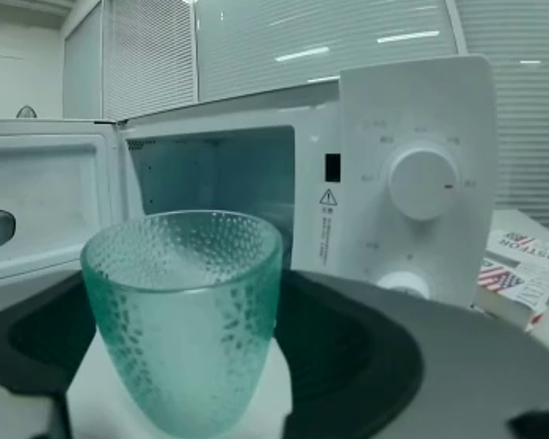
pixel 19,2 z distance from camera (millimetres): 784
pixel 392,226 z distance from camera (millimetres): 157
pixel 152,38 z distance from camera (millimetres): 1021
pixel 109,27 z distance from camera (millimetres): 1146
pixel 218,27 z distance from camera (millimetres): 857
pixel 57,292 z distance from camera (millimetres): 55
